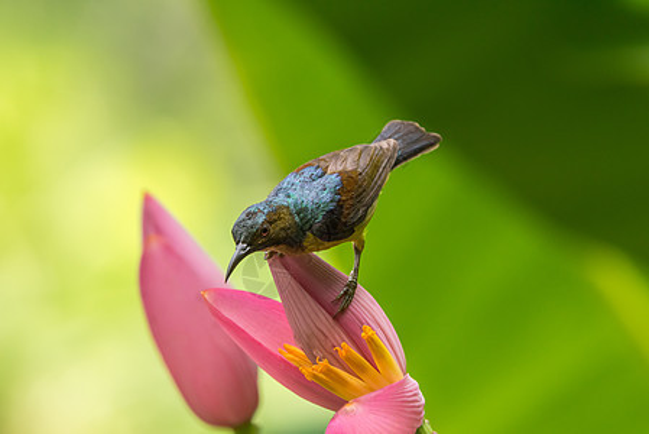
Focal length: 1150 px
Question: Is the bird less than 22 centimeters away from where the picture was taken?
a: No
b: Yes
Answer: a

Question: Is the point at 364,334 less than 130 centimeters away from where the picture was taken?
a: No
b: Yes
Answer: b

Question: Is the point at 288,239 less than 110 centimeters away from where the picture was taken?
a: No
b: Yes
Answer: b

